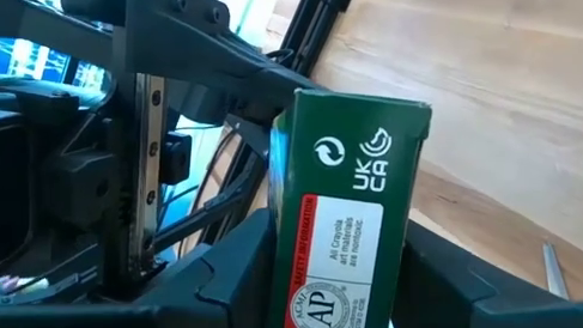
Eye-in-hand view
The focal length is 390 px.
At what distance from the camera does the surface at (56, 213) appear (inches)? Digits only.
5.2
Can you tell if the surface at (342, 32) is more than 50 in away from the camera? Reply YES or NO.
NO
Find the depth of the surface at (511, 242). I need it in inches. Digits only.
11.6
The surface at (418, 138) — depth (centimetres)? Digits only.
7.6
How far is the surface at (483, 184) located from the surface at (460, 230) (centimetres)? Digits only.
4.3
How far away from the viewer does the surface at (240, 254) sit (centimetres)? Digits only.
7.5
